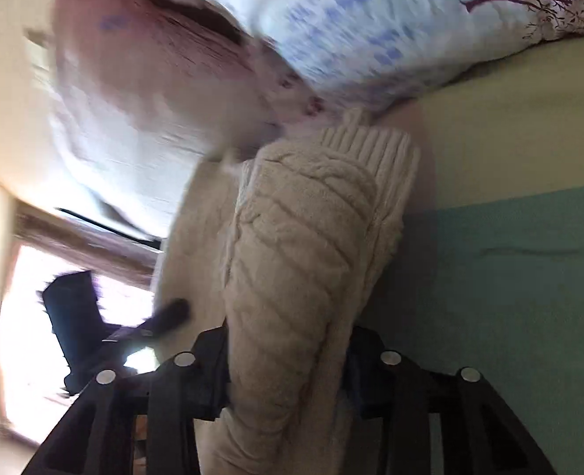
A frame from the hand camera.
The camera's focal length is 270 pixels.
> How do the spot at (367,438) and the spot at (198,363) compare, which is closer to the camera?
The spot at (198,363).
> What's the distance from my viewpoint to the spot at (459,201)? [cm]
11.4 cm.
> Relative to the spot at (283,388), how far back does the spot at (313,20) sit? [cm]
4.1 cm.
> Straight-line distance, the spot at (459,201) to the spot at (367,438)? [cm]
12.6 cm.
